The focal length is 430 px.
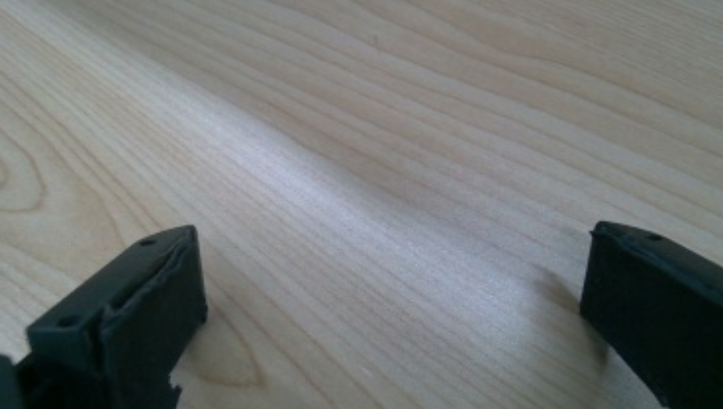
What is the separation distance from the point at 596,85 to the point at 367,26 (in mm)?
76

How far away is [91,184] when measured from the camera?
117 mm

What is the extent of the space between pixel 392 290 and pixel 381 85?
66 mm

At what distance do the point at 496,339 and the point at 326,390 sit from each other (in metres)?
0.04

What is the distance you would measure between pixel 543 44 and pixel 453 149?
0.05 metres

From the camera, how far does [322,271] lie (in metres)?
0.11

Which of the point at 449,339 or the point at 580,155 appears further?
the point at 580,155

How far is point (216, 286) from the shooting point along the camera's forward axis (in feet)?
0.34

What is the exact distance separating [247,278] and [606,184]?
9.9 centimetres

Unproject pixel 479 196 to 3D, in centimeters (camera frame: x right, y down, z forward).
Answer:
(3.2, -0.2, 11.5)

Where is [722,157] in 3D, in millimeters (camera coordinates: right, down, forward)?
(102, -13, 121)

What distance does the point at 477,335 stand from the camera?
9.8 cm

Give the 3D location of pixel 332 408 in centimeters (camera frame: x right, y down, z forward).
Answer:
(-0.6, 4.4, 9.1)

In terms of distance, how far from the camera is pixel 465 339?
3.85 inches

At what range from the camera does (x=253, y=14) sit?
149mm

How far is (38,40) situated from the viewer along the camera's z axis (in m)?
0.14

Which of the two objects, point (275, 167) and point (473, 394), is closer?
point (473, 394)

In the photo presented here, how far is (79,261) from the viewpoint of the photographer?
0.11 meters

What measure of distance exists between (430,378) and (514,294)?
0.095 ft

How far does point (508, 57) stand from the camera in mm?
139

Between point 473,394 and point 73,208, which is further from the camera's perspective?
point 73,208
